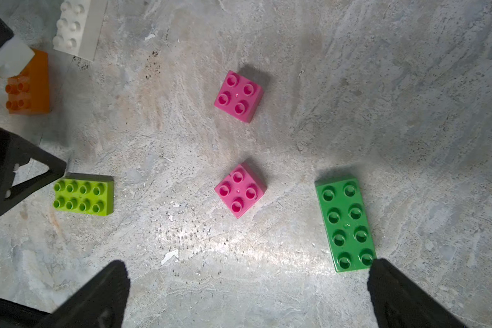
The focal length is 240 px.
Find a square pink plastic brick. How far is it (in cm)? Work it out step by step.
Pixel: (240, 190)
Endpoints: (224, 204), (255, 177)
Apparent size = √((255 - 224)² + (204 - 177)²) = 41 px
True size ≈ 3.4 cm
Depth = focal length · true size / apparent size = 240 · 3.4 / 41 = 19.9 cm
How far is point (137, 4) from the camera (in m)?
0.25
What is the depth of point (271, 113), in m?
0.22
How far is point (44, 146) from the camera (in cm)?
26.5
